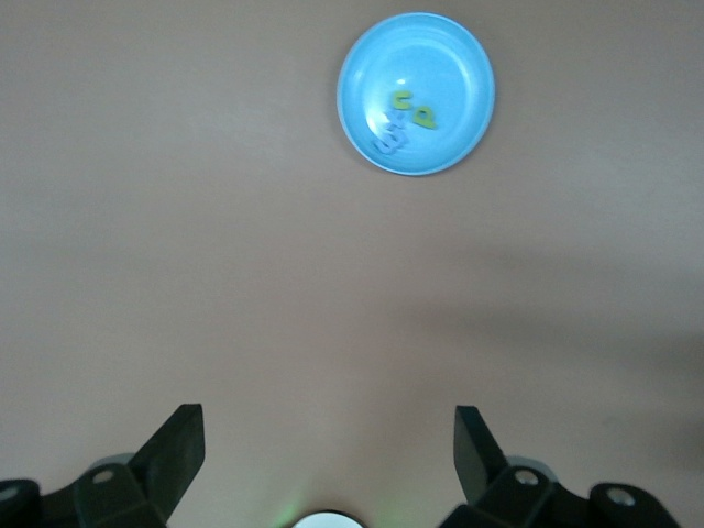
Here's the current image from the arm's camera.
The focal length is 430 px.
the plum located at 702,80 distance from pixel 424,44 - Not in view.
